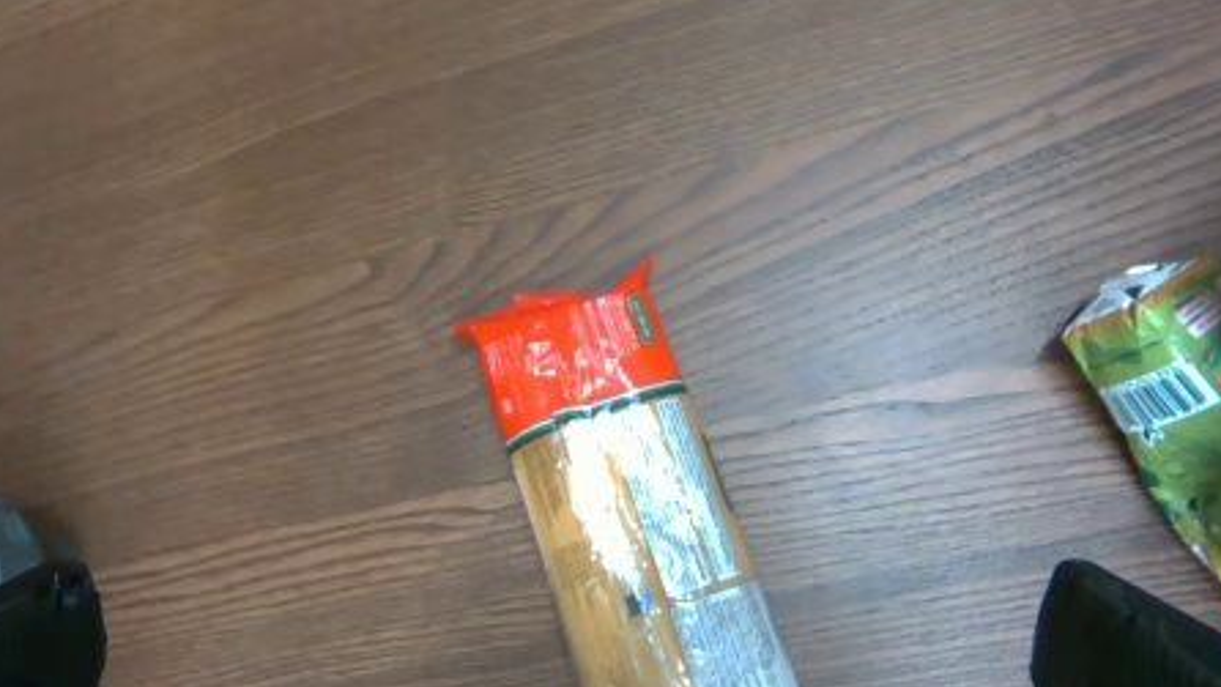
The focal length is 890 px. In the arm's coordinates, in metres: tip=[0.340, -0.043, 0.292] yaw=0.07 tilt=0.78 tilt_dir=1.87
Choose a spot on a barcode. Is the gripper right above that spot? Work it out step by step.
Barcode: pixel (1162, 398)
Where the gripper would land: (695, 583)
Offset right in the picture ≈ 0.168 m
Offset up in the picture ≈ 0.065 m
Picture right, in the arm's axes = (cos(yaw), sin(yaw)) = (cos(0.07), sin(0.07)) = (0.998, 0.070)
Picture up, in the arm's axes = (-sin(yaw), cos(yaw)) = (-0.070, 0.998)
Move = offset right × picture right + offset up × picture up = 0.168 × (0.998, 0.070) + 0.065 × (-0.070, 0.998) = (0.163, 0.077) m
New position = tip + move = (0.340, -0.043) + (0.163, 0.077) = (0.503, 0.034) m
Length of the move = √(0.163² + 0.077²) = 0.180 m
Lined up (within 0.02 m)? 0.180 ≥ 0.02, so no
